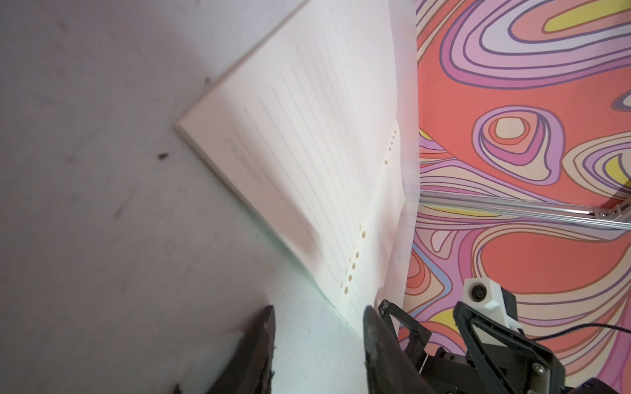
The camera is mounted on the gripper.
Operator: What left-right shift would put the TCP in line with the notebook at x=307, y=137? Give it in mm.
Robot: left: 5
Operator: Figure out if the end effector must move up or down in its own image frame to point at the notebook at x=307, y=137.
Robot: up
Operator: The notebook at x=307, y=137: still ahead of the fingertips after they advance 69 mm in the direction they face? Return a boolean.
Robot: False
